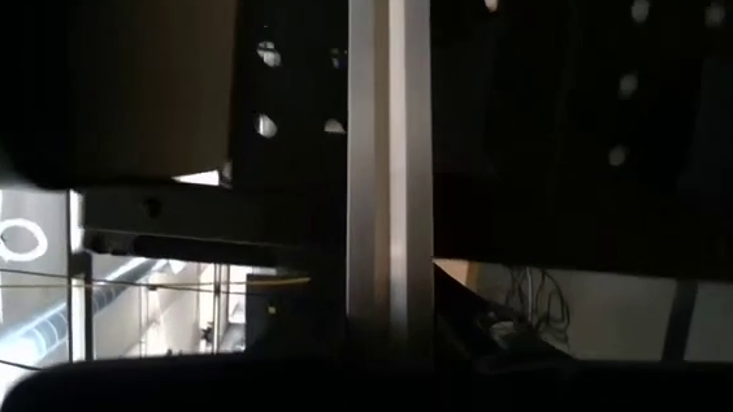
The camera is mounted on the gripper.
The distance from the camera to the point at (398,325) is 0.072 meters.
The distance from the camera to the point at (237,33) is 0.186 meters.
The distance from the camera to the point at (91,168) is 0.135 meters.
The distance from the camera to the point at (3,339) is 1.918 meters.
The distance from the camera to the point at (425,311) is 0.073 meters.
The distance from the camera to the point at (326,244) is 0.196 meters.
